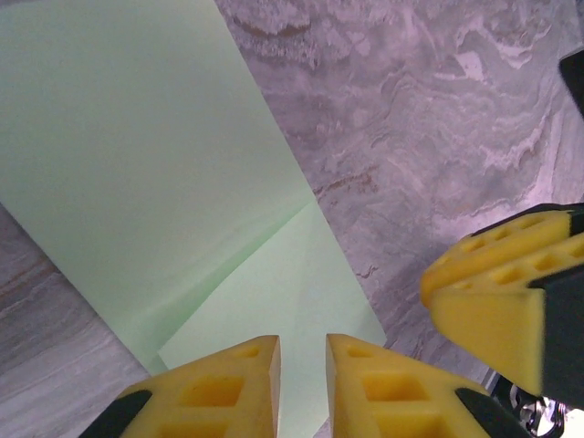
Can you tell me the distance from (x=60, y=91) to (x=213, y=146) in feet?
0.169

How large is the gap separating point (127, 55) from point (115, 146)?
3.1 cm

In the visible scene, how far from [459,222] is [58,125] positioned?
229mm

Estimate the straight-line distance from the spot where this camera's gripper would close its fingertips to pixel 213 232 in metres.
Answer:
0.064

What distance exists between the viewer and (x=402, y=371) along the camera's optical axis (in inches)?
2.77

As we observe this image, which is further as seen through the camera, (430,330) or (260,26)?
(430,330)

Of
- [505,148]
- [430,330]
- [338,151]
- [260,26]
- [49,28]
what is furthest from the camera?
[505,148]

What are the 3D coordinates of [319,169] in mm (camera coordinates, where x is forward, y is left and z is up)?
(170, -11, 24)

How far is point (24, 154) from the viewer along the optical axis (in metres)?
0.104

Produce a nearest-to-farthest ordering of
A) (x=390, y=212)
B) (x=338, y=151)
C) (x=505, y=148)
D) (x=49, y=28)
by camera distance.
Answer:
(x=49, y=28) → (x=338, y=151) → (x=390, y=212) → (x=505, y=148)

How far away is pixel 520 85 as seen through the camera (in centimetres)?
29.3

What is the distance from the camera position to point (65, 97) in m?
0.110

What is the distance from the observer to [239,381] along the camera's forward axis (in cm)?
7.0

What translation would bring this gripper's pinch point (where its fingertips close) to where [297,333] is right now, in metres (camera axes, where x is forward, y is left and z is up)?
(0.071, 0.001, -0.017)

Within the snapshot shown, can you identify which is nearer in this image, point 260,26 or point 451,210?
point 260,26

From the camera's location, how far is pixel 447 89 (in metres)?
0.231

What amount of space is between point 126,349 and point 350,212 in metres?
0.116

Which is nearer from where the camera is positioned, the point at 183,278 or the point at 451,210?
the point at 183,278

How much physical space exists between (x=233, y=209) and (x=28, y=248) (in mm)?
68

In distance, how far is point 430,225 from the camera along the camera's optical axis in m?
0.223

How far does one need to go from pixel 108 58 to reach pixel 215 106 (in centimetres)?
3.9

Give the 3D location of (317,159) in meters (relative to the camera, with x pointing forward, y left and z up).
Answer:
(0.169, -0.010, 0.028)

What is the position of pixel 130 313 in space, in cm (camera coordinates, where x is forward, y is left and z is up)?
(12.2, 5.7, -3.2)

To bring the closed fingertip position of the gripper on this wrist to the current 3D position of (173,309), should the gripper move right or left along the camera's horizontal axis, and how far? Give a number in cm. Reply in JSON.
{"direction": "left", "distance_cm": 4.6}

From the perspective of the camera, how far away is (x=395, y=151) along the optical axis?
0.202 m

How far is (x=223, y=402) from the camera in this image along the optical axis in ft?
0.239

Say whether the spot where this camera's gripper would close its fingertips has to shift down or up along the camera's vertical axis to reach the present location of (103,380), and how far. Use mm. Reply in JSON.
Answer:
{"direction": "down", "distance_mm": 18}
